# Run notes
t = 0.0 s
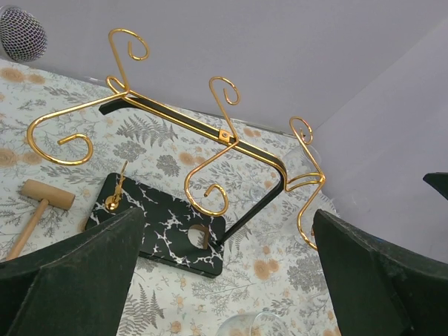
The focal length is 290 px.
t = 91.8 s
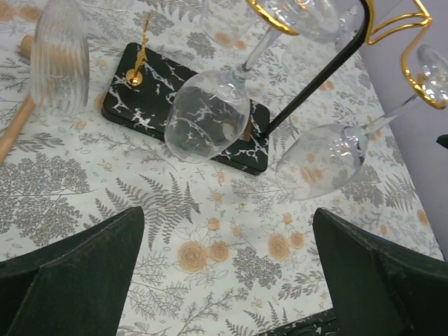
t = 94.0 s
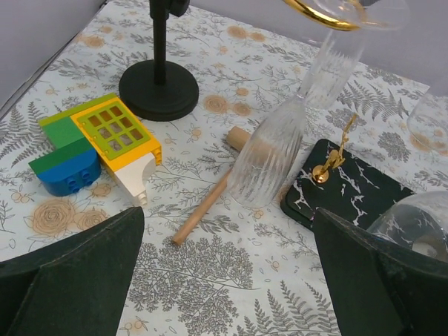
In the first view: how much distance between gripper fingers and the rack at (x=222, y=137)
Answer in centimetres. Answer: 23.7 centimeters
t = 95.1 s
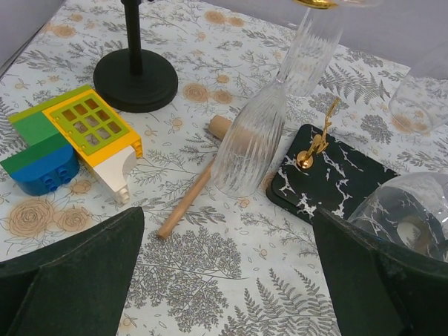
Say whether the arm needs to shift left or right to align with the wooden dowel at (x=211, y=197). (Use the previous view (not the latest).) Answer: left
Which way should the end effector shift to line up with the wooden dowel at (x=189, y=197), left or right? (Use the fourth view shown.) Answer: left
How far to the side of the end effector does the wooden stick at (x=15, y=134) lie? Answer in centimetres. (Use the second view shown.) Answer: 24.1 centimeters to the left
